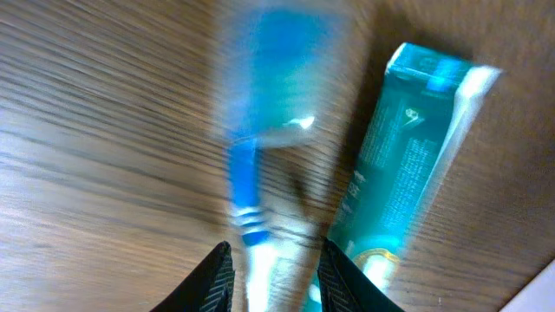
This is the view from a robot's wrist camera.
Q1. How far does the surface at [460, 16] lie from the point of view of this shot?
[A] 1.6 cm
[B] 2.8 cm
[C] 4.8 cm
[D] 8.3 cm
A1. D

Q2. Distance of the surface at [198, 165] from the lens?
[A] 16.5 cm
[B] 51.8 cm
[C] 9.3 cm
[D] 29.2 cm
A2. C

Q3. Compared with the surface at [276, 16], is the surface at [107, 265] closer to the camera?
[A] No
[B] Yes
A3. A

